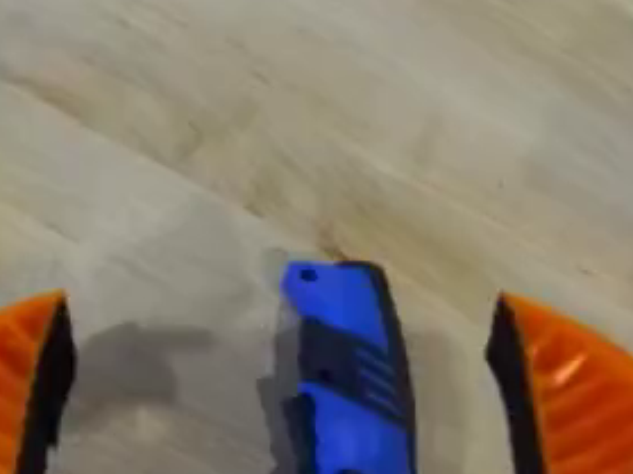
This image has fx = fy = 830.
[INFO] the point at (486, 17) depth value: 16.5 inches.
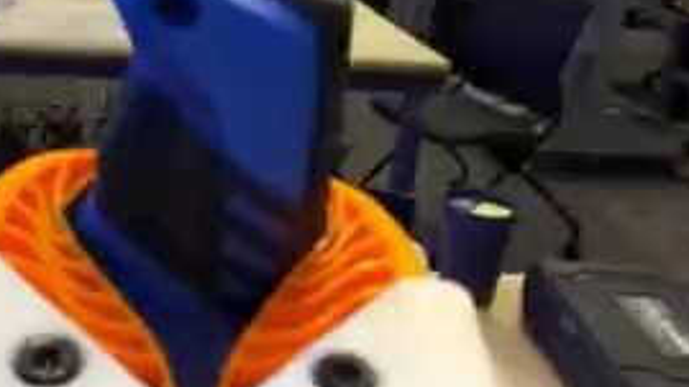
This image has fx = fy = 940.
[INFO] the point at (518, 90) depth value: 115.8 inches.
